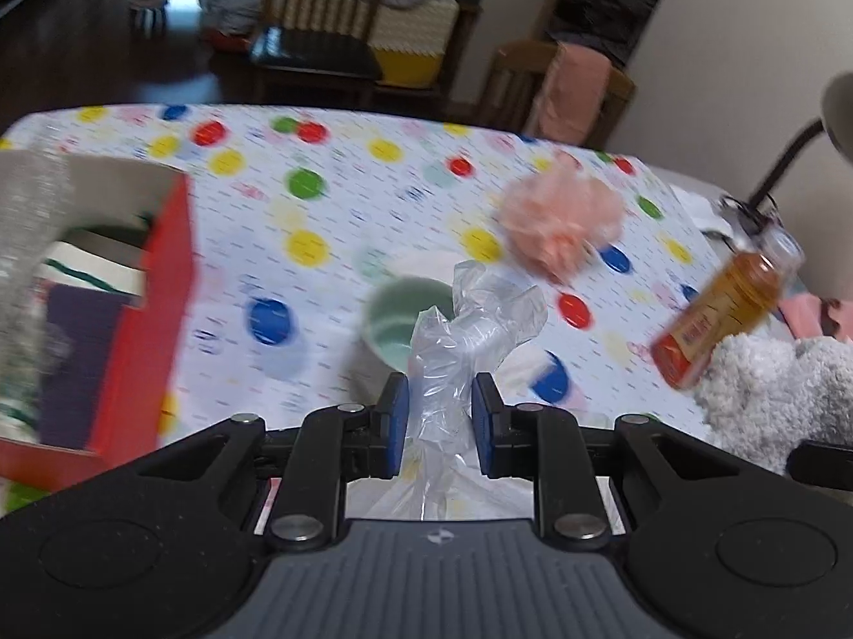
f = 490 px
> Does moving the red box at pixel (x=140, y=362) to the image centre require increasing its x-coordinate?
yes
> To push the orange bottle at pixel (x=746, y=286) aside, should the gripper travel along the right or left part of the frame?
right
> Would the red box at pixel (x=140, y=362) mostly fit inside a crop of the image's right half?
no
